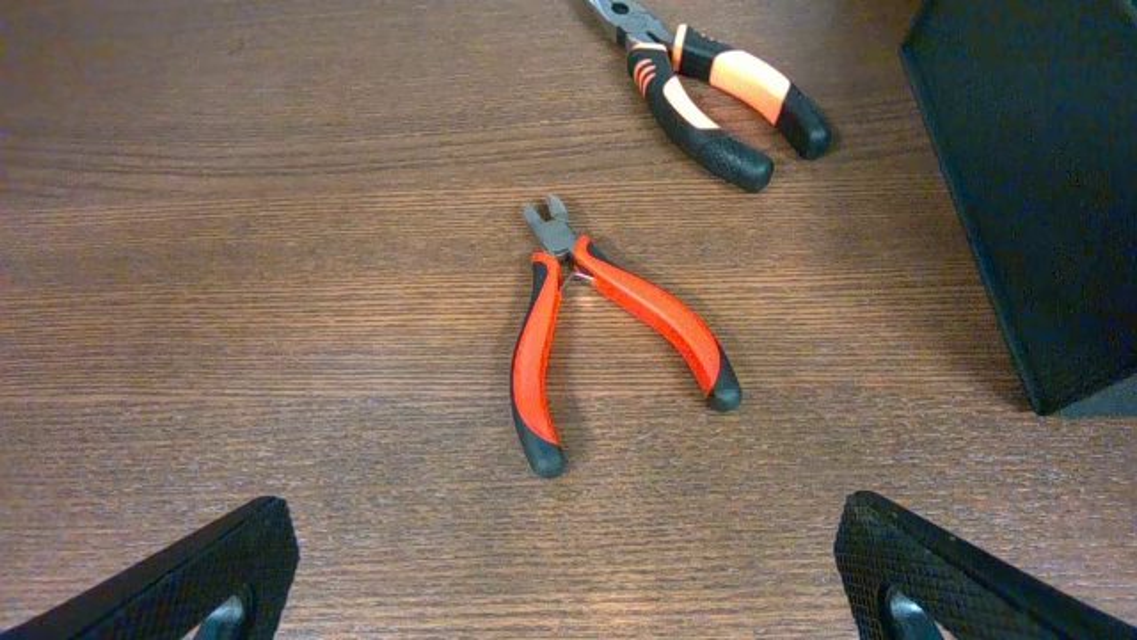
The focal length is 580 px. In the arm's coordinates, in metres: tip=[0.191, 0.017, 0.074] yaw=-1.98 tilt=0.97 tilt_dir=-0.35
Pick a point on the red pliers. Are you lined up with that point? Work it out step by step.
Red pliers: at (642, 299)
Going straight down, the gripper lands at: (588, 577)
Error right in the image ≈ 0.019 m
Error up in the image ≈ 0.089 m
Image right, in the arm's axes = (cos(yaw), sin(yaw)) = (cos(-1.98), sin(-1.98)) = (-0.398, -0.917)
Image up, in the arm's axes = (-sin(yaw), cos(yaw)) = (0.917, -0.398)
Move = error right × image right + error up × image up = 0.019 × (-0.398, -0.917) + 0.089 × (0.917, -0.398) = (0.074, -0.053) m
Target = tip + move = (0.191, 0.017) + (0.074, -0.053) = (0.265, -0.036) m
Distance to move = √(0.074² + (-0.053)²) = 0.091 m
Lined up (within 0.02 m)? 0.091 ≥ 0.02, so no
